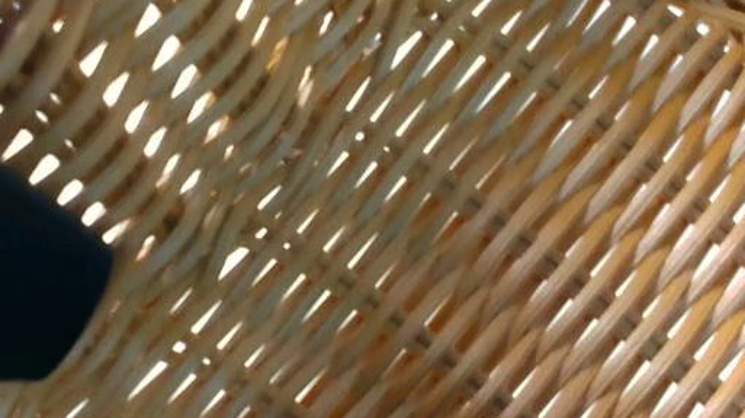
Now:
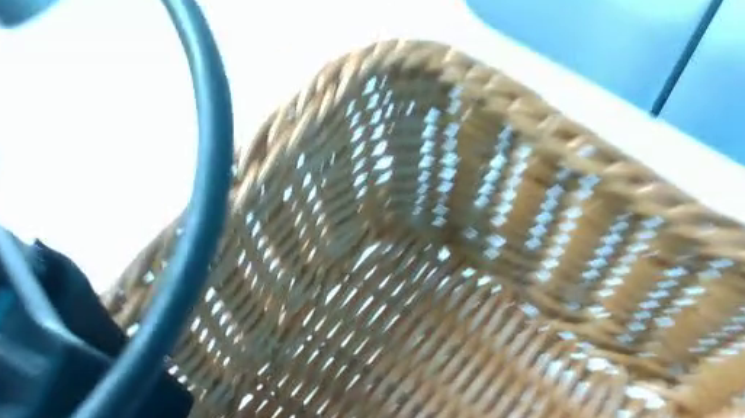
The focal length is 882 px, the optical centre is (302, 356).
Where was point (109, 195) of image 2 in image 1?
out of view
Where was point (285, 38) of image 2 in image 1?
out of view
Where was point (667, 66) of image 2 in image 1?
out of view
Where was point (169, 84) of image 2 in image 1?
out of view
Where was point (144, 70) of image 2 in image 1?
out of view
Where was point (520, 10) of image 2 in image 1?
out of view
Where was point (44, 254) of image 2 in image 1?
moved
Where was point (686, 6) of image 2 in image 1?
out of view
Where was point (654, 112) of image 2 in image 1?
out of view
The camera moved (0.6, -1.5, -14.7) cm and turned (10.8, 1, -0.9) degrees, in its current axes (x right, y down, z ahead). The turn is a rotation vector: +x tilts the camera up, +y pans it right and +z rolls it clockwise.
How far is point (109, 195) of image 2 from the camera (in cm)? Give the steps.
In image 1: out of view, so can't triangulate
Depth ~ 46.2 cm
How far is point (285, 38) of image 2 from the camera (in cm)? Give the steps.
In image 1: out of view, so can't triangulate
Depth ~ 50.4 cm
